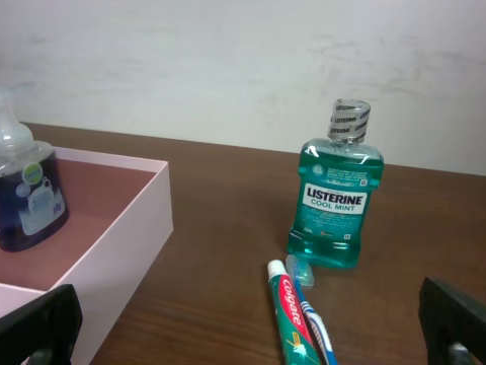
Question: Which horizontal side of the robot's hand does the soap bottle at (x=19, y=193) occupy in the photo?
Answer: left

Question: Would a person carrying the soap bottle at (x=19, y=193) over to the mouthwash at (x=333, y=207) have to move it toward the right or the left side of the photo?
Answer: right

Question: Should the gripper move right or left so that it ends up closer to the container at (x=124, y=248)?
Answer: left

